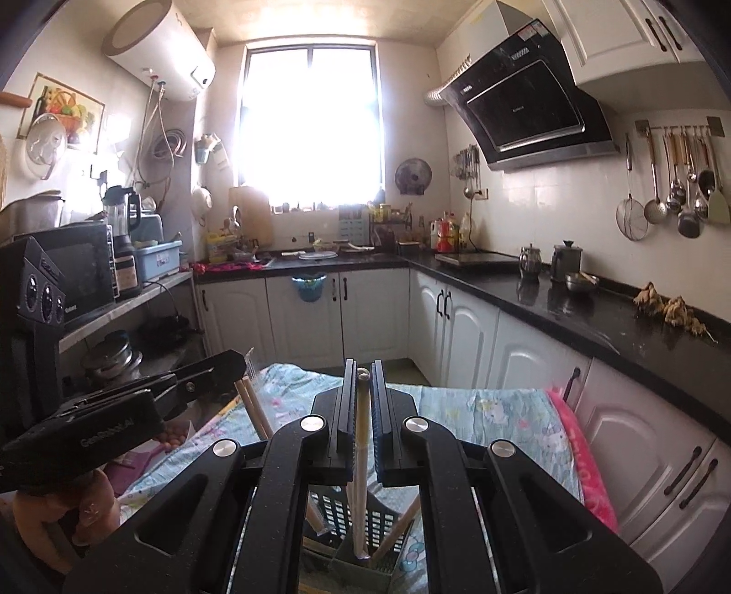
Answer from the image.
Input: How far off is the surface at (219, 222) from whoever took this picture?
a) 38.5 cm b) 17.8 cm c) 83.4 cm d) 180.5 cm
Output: d)
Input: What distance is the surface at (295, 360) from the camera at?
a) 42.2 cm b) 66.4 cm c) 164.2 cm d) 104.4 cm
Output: c)
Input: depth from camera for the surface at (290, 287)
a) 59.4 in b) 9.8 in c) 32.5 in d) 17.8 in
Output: a)
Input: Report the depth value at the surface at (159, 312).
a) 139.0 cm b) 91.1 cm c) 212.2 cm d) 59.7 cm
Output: a)
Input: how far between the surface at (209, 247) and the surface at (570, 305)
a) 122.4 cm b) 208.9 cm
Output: b)
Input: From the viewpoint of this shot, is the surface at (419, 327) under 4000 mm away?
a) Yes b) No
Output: a)
